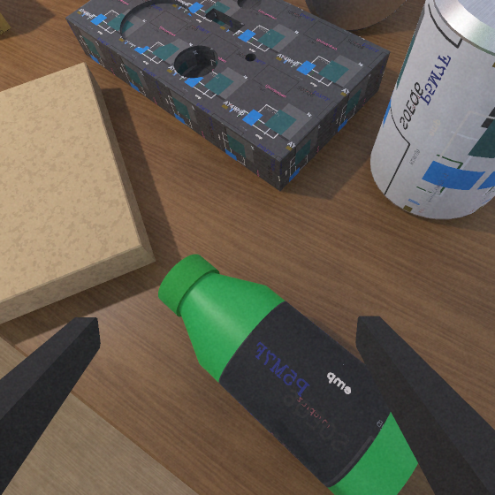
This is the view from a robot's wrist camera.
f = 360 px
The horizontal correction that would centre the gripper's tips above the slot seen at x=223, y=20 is 0.224 metres.
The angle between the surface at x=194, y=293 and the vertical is 64°.
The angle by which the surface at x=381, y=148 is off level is 90°.
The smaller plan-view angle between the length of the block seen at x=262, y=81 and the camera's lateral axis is 42°.
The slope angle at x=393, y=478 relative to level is 13°.
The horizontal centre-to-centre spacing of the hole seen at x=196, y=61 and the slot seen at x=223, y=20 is 0.042 metres.
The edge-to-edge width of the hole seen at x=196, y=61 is 0.030 metres.
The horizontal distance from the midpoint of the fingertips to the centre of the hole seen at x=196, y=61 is 0.188 metres.
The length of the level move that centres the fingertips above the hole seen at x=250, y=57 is 0.185 metres.
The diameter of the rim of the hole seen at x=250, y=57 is 0.007 metres.
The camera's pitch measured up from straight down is 24°.
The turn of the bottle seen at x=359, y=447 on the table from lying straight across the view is 41°.
